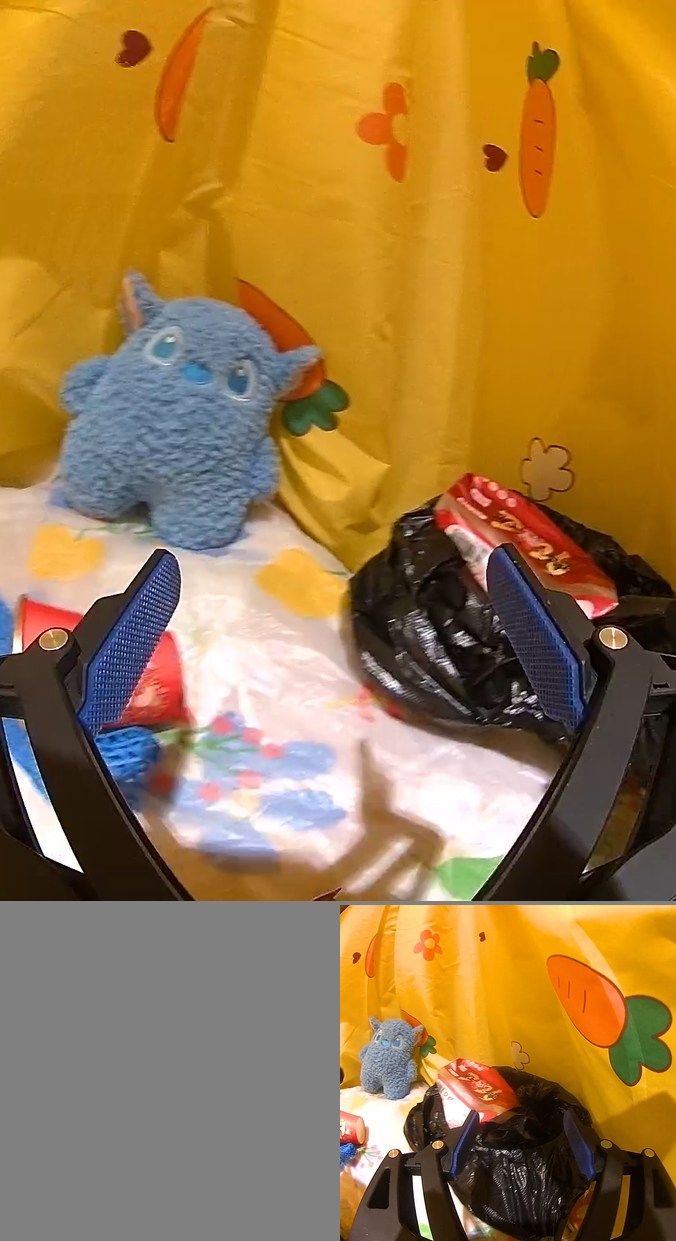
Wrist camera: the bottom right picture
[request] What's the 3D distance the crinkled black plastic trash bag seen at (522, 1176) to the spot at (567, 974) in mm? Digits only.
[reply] 204
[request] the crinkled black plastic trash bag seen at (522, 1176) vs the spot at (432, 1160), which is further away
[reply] crinkled black plastic trash bag seen at (522, 1176)
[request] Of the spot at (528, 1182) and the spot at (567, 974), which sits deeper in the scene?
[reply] spot at (528, 1182)
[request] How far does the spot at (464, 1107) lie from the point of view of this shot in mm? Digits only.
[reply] 215
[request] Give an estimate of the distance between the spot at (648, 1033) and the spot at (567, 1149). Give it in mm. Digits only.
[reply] 158
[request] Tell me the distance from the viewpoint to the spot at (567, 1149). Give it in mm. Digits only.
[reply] 169
